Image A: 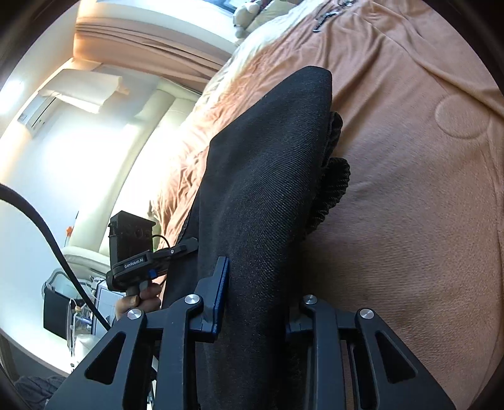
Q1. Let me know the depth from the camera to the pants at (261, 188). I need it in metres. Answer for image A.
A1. Maybe 0.103 meters.

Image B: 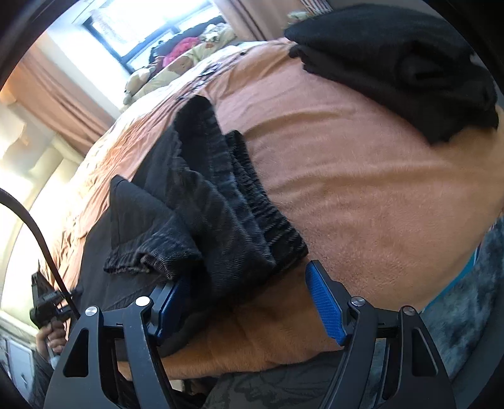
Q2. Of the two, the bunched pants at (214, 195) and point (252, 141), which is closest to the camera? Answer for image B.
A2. Pretty sure it's the bunched pants at (214, 195).

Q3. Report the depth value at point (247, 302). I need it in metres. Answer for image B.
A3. 0.143 meters or so.

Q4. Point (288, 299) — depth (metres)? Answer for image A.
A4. It's 0.083 meters away.

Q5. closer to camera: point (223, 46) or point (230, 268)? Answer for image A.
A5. The nearer one is point (230, 268).

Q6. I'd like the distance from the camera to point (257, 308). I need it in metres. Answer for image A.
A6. Close to 0.083 meters.

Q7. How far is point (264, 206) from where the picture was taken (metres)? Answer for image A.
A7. Its depth is about 0.098 meters.

